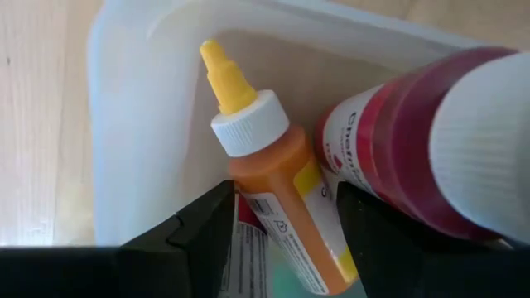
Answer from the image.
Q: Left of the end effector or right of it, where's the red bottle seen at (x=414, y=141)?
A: right
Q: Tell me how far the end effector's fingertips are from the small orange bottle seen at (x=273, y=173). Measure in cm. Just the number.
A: 2.2
